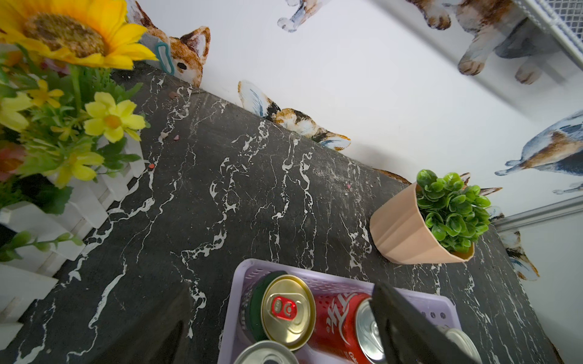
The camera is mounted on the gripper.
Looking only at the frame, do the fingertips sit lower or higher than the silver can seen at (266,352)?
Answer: higher
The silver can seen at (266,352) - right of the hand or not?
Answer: nope
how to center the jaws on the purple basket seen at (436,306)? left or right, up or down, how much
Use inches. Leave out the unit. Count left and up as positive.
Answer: (-9.4, -9.0)
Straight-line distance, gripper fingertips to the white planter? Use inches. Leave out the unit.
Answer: 8.1
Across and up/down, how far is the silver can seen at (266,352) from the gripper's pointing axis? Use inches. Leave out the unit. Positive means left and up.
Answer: (0.5, -3.3)
